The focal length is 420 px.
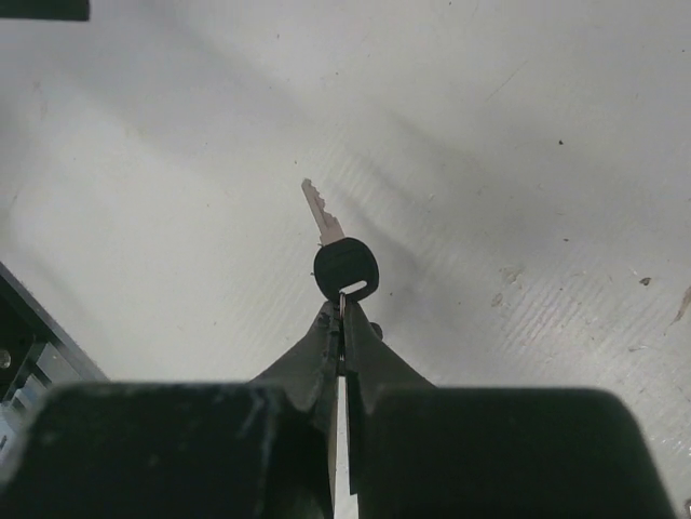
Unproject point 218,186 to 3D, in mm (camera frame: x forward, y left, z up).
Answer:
(244, 75, 44)

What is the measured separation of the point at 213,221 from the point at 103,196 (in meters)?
0.089

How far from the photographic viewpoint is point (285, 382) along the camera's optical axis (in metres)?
0.079

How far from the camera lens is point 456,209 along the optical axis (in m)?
0.201

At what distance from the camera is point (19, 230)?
300mm

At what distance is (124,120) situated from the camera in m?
0.268

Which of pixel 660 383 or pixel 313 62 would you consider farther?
pixel 313 62

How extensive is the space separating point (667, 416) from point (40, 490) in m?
0.216

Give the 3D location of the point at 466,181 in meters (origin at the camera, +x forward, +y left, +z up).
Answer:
(0.199, -0.057, 0.039)

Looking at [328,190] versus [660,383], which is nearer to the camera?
[660,383]

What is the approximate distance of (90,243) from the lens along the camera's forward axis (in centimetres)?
27.8

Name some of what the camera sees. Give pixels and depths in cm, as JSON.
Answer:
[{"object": "black-headed key", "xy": [346, 267], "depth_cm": 15.0}]

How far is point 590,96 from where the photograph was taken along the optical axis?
0.182 metres

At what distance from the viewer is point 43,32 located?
0.292 metres

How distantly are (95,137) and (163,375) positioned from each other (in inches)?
6.40

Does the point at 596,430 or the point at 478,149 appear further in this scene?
the point at 478,149

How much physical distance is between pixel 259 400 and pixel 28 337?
334 mm

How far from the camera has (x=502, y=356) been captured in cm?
19.4
